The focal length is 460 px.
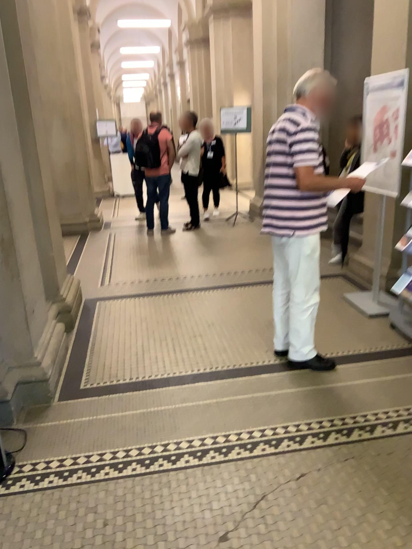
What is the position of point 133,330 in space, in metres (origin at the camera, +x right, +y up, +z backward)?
(-0.59, -0.46, -3.63)

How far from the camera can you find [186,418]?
2484mm

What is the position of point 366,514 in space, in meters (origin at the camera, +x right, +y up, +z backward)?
(0.64, -0.96, -1.82)

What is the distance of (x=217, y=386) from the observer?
2.79 m

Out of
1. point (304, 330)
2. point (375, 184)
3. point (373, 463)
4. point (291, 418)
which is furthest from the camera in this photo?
point (375, 184)

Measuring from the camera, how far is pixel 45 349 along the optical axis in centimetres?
283

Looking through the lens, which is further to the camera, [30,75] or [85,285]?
[85,285]

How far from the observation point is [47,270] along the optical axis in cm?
339

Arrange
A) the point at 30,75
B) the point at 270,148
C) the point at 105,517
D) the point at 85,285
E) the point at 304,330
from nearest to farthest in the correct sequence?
the point at 105,517, the point at 270,148, the point at 304,330, the point at 30,75, the point at 85,285

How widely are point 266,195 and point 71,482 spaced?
1819mm

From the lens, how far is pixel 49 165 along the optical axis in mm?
3707

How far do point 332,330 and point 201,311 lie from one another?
1113mm

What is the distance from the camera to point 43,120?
3633 millimetres

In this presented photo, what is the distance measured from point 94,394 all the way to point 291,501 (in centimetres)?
137

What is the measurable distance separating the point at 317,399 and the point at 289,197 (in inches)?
45.7

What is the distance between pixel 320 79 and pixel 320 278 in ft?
7.31

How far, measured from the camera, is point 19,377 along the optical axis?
8.54 ft

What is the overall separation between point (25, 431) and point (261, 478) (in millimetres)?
1275

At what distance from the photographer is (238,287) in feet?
14.6

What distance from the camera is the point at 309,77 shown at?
2.67 meters

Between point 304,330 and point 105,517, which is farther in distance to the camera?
point 304,330

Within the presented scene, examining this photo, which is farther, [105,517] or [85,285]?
[85,285]

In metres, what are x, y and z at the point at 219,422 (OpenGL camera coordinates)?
(0.06, -0.80, -2.43)
